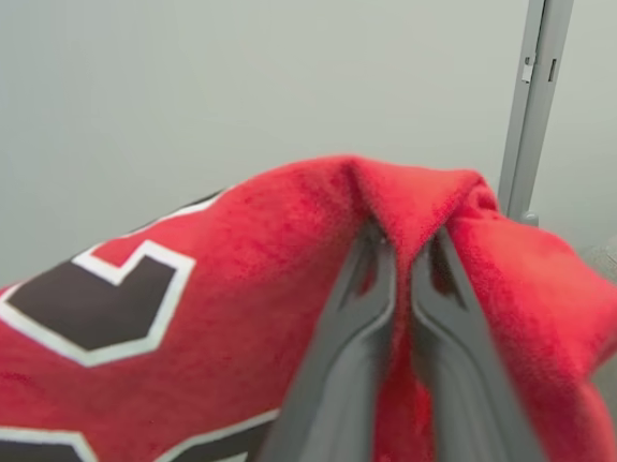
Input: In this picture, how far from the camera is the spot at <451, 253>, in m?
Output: roughly 0.087 meters
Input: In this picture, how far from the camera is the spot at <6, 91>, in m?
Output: roughly 0.522 meters
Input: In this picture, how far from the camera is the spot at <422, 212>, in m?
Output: roughly 0.091 meters
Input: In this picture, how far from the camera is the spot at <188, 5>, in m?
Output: roughly 0.536 meters
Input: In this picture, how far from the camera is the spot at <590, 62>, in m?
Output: roughly 0.744 meters
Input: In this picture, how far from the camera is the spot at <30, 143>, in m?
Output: roughly 0.549 meters
